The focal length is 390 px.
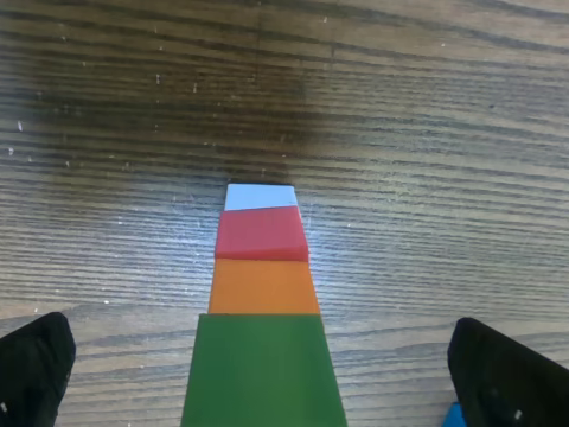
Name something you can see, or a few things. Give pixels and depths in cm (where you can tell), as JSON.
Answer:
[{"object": "blue cube", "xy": [455, 415]}, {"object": "green cube", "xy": [261, 368], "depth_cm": 7.4}]

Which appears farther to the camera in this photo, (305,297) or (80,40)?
(80,40)

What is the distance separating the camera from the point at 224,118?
140 mm

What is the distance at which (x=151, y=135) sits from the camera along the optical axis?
0.14m

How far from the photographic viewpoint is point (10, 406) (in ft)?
0.24

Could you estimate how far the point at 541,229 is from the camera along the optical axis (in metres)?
0.17

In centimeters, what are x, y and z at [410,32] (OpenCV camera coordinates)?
(4.2, -6.1, 13.5)

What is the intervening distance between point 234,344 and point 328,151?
0.299ft

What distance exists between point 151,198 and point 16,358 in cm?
8.4

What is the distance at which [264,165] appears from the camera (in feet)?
0.49

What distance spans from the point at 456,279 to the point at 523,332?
5.1 cm

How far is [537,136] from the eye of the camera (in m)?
0.15

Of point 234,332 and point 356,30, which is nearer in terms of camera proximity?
point 234,332

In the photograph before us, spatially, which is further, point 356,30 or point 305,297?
point 356,30

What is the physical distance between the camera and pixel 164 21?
126 mm

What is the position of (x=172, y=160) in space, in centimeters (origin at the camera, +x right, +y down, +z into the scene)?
(-4.3, -2.0, 14.5)

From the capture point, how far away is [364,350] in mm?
192

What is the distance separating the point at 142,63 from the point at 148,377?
0.15 metres
